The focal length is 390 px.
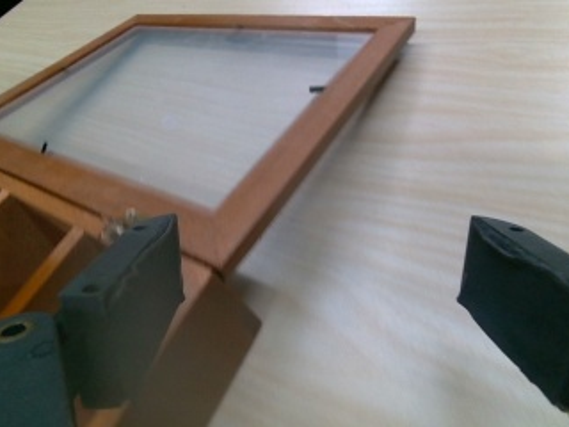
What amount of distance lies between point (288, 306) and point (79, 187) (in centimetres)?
10.7

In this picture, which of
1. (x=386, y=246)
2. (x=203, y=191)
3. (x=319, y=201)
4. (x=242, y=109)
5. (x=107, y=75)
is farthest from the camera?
(x=107, y=75)

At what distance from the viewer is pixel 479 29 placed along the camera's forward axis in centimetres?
22.9

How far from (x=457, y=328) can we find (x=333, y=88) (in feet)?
0.41

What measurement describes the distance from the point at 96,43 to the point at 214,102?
0.618ft

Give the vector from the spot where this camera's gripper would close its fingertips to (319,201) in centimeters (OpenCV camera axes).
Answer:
(0.8, -1.2, 8.0)

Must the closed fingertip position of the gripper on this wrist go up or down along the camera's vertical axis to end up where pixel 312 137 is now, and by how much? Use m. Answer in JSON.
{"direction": "up", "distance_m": 0.039}

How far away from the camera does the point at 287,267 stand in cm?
17.7

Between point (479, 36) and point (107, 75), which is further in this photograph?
point (107, 75)

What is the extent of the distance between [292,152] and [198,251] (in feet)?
0.19

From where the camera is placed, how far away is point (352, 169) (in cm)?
19.7

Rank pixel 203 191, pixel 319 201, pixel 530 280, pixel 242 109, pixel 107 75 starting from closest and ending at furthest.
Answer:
pixel 530 280 < pixel 319 201 < pixel 203 191 < pixel 242 109 < pixel 107 75

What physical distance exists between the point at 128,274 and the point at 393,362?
10.8 centimetres

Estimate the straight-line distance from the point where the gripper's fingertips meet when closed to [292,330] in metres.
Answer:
0.06

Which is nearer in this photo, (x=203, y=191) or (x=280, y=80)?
(x=203, y=191)

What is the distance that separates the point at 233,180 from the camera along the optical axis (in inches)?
8.54

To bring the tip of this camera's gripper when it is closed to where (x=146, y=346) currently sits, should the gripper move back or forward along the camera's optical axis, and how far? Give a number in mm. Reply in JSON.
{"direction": "back", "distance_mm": 34}

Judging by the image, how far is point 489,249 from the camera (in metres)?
0.08

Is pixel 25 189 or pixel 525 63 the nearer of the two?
pixel 25 189

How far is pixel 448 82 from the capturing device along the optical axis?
0.21 metres

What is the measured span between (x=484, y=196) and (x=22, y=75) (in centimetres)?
43.6

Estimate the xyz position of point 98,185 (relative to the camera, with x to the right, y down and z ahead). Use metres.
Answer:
(-0.083, -0.012, 0.172)

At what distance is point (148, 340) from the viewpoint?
0.261 feet

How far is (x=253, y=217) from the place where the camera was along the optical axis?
142 mm

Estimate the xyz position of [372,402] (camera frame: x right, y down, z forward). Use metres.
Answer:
(0.031, 0.067, 0.137)

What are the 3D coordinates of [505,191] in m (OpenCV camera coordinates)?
(0.096, -0.010, 0.166)

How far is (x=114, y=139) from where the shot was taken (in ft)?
0.90
